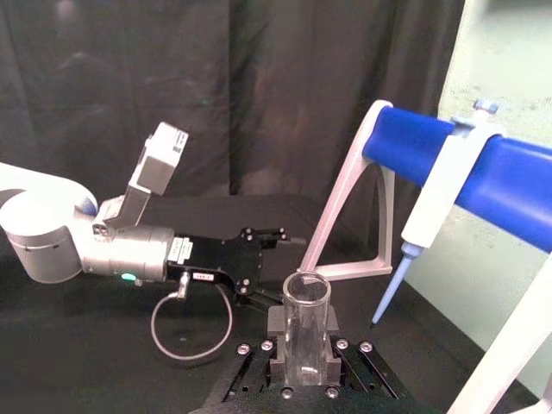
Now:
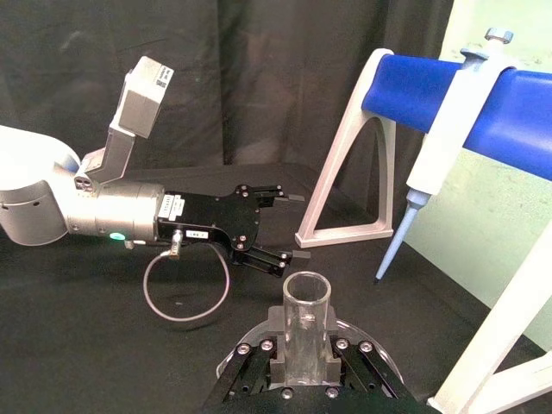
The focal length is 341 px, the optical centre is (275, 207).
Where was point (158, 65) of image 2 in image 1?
[174, 131]
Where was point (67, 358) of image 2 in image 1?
[76, 393]
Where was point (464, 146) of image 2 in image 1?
[455, 202]
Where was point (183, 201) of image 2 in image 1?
[191, 244]
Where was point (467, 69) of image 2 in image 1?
[457, 136]
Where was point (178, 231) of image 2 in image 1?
[185, 273]
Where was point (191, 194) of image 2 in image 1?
[198, 237]
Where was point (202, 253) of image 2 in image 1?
[207, 290]
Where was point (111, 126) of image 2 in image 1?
[130, 183]
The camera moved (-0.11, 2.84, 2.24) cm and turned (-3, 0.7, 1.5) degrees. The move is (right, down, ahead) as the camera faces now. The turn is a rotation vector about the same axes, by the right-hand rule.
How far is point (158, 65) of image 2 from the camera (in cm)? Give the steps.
Same point in image 1: (174, 131)
Lens distortion: small
Corrected for the turn = (174, 131) rotated by (3, -0.7, -1.5) degrees = (166, 114)
Parallax in y = 114 − 65 = 49 px
Pixels from centre = 114 − 207 = -93 px
Depth = (focal length × move down − pixels from centre × move ahead) / parallax = (341 × 2.84 − (-93) × 2.24) / 49 = (968.44 − (-208.32)) / 49 = 1176.76 / 49 = 24.0 cm
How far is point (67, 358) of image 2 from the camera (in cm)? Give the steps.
Same point in image 1: (76, 393)
Lens distortion: small
Corrected for the turn = (76, 393) rotated by (3, -0.7, -1.5) degrees = (80, 377)
Parallax in y = 377 − 358 = 19 px
Pixels from centre = 377 − 207 = 170 px
Depth = (focal length × move down − pixels from centre × move ahead) / parallax = (341 × 2.84 − 170 × 2.24) / 19 = (968.44 − 380.8) / 19 = 587.64 / 19 = 30.9 cm
